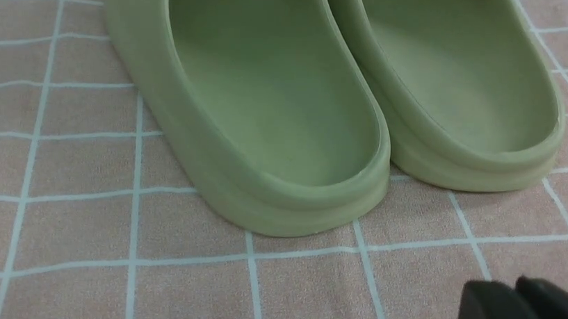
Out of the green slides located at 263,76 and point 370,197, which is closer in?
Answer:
point 370,197
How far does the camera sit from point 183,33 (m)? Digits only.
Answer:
0.350
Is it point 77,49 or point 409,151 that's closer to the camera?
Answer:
point 409,151
